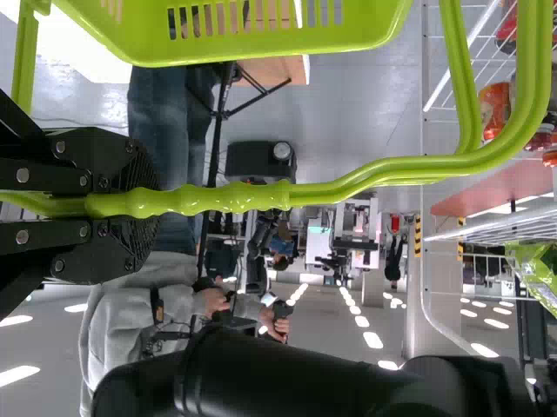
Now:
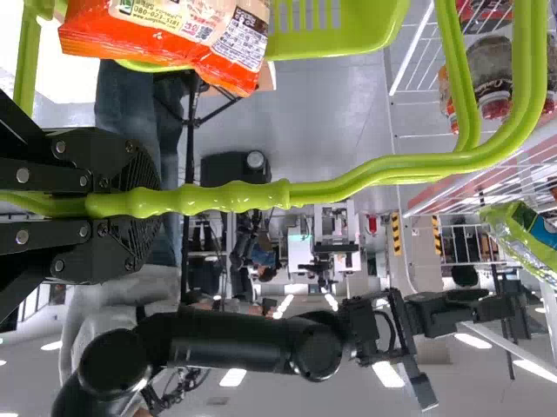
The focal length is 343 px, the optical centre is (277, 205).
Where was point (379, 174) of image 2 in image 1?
moved
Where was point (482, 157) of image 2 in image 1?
moved
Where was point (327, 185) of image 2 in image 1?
moved
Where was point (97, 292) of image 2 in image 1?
hidden
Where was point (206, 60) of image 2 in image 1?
moved
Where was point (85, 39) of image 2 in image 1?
moved
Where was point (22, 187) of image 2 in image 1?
on the gripper
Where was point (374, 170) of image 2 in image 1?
moved
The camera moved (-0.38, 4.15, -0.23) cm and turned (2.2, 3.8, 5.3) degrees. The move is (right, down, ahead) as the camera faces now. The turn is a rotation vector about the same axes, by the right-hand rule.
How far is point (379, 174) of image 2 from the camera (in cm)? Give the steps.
Match in image 1: it moved, so can't triangulate
Estimated depth ≈ 18.4 cm
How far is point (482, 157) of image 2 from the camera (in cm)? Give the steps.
Match in image 1: it moved, so can't triangulate
Estimated depth ≈ 17.4 cm
